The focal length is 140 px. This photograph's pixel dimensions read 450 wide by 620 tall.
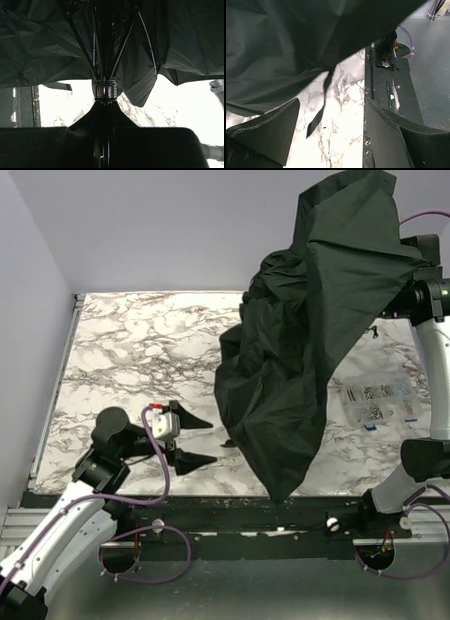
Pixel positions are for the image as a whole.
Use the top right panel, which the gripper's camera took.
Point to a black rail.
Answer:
(380, 94)

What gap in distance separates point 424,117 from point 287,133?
1.197 feet

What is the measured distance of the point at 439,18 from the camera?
668 mm

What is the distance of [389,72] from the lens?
45.4 centimetres

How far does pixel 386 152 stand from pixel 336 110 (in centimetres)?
28.9

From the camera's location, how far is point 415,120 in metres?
0.35

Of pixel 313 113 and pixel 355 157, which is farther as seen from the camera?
pixel 313 113

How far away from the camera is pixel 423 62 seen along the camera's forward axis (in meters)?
0.48

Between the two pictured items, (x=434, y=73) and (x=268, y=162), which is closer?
(x=268, y=162)

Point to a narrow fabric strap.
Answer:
(318, 120)

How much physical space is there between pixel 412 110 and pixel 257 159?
0.38m

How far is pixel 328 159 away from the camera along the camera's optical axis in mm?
301

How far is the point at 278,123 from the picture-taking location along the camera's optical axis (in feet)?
0.32

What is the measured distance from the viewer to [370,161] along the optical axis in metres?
0.30

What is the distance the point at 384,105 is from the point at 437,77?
217 mm

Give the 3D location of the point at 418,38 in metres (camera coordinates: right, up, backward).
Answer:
(0.335, 0.197, -0.568)

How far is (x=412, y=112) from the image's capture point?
36.5 centimetres

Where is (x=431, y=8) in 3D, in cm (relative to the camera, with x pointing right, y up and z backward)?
(44.4, 36.8, -64.7)

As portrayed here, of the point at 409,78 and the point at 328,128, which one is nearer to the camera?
the point at 328,128
